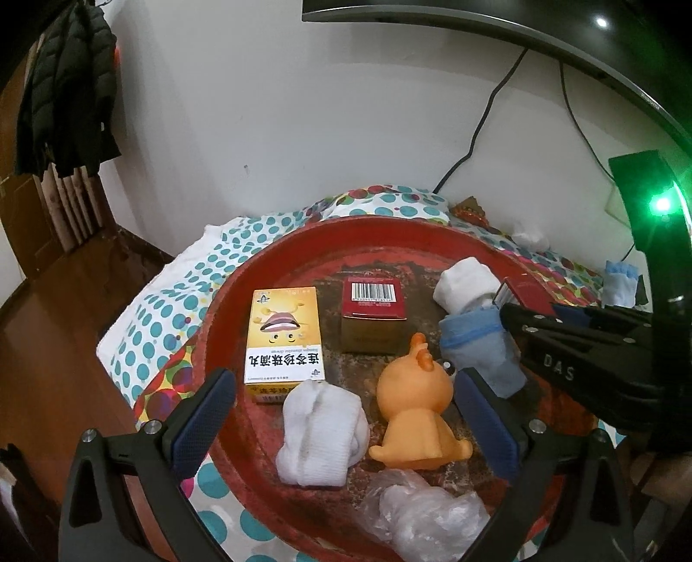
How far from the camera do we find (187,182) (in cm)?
71.9

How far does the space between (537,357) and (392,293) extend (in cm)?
11.3

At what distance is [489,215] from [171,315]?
0.531 meters

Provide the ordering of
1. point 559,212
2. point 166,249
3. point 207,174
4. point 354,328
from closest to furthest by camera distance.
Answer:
point 354,328
point 559,212
point 207,174
point 166,249

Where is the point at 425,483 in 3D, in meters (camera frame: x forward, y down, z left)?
(0.110, 0.100, -0.042)

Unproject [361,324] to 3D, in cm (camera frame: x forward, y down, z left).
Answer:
(18.0, 2.1, -1.1)

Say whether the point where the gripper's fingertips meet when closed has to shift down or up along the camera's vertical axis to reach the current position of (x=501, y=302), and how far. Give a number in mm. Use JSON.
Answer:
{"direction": "up", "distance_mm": 28}

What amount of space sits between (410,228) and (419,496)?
271mm

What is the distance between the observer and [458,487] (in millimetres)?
127

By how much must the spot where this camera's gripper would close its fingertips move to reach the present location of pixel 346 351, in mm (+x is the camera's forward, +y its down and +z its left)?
(75, 11, -1)

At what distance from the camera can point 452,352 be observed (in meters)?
0.170

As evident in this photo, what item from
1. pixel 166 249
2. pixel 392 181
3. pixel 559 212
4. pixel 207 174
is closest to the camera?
pixel 559 212

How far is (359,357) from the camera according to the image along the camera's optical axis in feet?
0.664

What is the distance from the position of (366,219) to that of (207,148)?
1.935 feet

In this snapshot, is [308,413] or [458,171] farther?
[458,171]

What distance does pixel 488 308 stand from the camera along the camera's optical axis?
6.72 inches

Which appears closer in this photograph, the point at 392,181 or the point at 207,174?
the point at 392,181

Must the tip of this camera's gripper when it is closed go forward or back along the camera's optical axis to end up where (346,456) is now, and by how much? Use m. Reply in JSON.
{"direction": "back", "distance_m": 0.020}

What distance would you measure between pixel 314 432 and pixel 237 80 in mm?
662

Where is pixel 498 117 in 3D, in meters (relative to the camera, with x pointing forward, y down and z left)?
(0.282, -0.260, -0.227)

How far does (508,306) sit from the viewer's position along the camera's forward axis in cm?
15.8

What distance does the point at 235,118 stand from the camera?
1.604ft

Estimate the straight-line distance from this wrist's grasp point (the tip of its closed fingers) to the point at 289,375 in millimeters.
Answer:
43

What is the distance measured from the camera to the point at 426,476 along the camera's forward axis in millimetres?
135

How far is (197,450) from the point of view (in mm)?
66

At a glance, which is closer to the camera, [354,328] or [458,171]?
[354,328]

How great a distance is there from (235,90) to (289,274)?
0.511 metres
